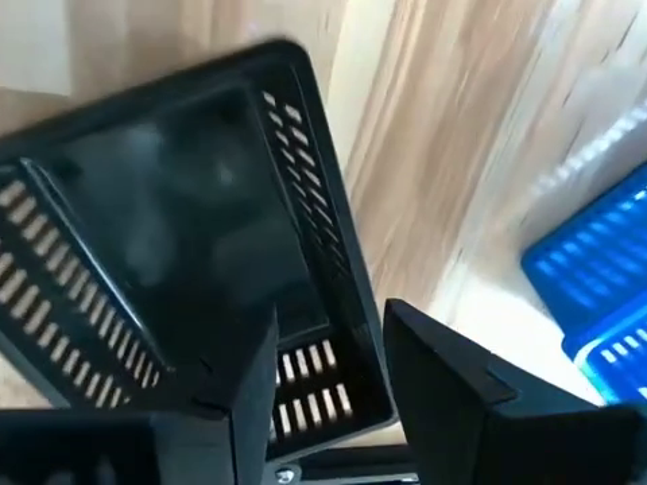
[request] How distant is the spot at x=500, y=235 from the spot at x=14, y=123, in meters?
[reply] 0.218 meters.
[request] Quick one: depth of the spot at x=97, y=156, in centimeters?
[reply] 15.5 centimeters.
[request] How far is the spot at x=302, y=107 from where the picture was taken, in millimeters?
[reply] 111 millimeters.
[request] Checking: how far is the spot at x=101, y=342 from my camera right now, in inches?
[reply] 6.7 inches.
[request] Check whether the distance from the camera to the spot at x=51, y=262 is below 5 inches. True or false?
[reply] False.
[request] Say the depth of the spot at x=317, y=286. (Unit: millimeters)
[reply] 208 millimeters.
